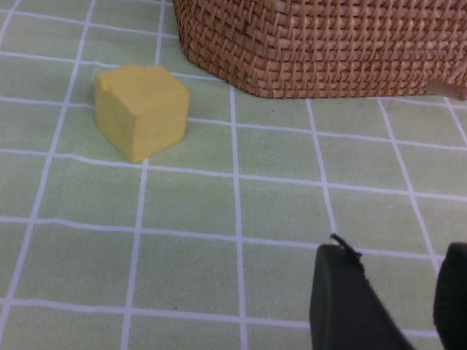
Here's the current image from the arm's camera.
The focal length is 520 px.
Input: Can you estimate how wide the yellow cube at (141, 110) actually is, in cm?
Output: 5 centimetres, roughly.
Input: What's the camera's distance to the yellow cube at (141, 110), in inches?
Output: About 10 inches from the camera.
